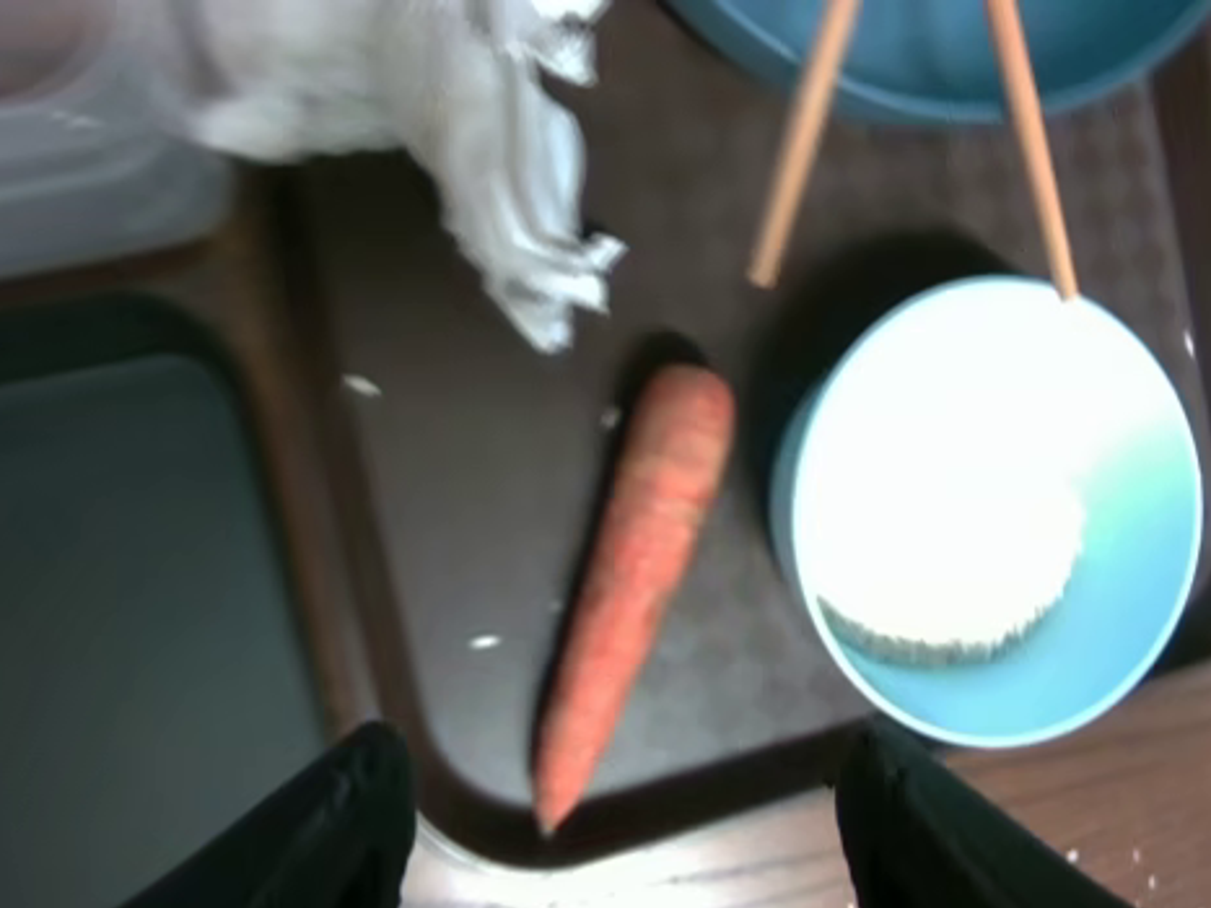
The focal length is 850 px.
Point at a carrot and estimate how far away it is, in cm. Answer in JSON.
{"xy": [670, 468], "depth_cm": 21.7}
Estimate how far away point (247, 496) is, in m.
0.22
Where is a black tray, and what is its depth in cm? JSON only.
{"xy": [473, 452], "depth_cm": 23.2}
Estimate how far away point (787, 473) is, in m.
0.22
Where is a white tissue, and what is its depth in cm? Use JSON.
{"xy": [359, 73], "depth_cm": 19.6}
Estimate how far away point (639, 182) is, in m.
0.24
